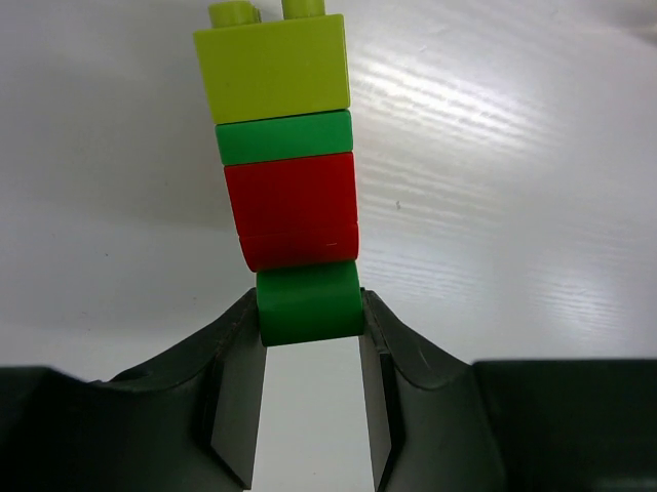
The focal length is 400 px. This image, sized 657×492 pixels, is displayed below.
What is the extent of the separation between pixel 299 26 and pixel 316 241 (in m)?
0.051

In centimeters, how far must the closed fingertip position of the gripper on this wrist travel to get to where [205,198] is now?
6.1

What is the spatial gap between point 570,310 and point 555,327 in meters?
0.013

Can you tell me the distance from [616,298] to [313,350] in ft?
0.564

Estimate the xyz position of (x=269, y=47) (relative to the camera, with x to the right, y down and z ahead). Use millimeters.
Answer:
(-13, -43, 86)

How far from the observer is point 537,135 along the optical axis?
17.5cm

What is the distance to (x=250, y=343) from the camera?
0.108 metres

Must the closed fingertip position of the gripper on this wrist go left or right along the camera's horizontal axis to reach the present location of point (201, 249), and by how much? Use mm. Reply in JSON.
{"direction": "left", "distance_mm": 50}

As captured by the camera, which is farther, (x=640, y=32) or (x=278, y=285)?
(x=640, y=32)

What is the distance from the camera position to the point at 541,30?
157mm

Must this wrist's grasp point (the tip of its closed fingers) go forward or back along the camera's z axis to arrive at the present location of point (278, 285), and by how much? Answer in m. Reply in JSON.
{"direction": "back", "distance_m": 0.036}

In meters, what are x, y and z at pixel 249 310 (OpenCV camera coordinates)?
(-0.024, 0.019, 0.117)

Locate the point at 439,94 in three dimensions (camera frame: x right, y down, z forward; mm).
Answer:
(43, -61, 161)

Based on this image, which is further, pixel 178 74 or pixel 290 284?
pixel 178 74

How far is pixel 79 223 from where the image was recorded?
16.1cm

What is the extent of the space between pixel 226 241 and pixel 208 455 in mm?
111

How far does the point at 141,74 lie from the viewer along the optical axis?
5.58 inches

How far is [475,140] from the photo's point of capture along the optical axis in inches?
6.76

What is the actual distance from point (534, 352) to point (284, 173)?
0.202 meters

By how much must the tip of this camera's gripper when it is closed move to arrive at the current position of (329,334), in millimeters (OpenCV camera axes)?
(6, 8, -28)

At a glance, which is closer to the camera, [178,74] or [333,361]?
[178,74]

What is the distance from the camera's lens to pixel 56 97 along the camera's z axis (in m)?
0.141

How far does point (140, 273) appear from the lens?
17.4 cm

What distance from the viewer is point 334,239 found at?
0.110m

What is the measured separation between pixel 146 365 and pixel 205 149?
0.099 metres

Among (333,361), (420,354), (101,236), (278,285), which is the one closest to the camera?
(420,354)

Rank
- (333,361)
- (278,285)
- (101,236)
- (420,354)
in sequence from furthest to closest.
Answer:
(333,361), (101,236), (278,285), (420,354)
